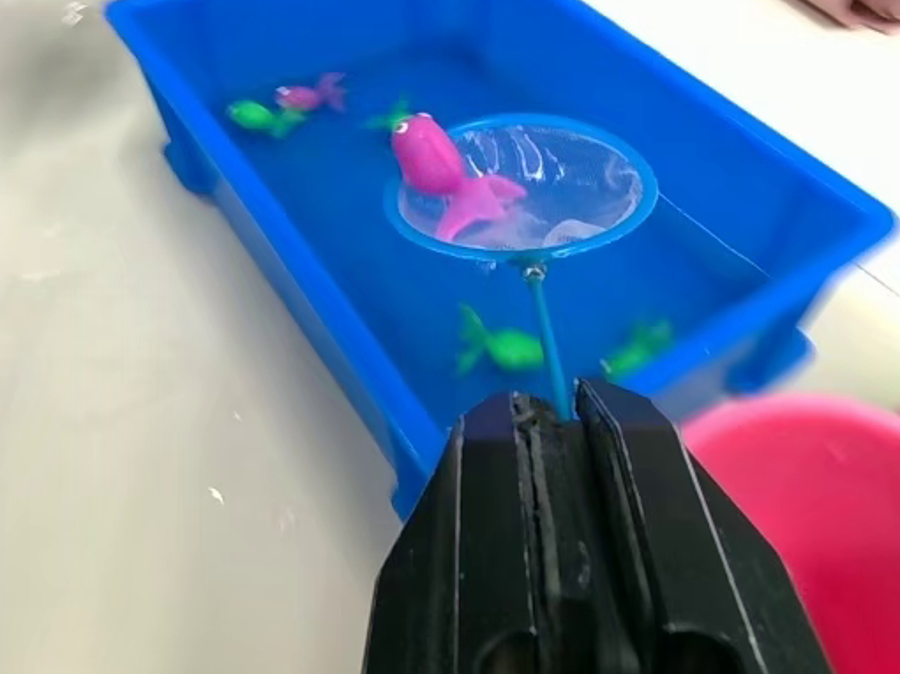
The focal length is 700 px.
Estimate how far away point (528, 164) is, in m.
0.21
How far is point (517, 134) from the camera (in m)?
0.22
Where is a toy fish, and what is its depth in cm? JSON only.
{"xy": [514, 350], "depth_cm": 26.8}
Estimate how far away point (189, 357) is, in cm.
29.2
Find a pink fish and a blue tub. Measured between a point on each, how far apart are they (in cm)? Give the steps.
Pink fish: pixel (302, 99), depth ~ 36.4 cm
Blue tub: pixel (772, 256), depth ~ 29.3 cm
Offset across the image ~ 23.9 cm
Depth offset = 36.4 - 29.3 = 7.1 cm
Total distance = sqrt(offset across the image**2 + depth offset**2) = sqrt(23.9**2 + 7.1**2) = 24.9 cm
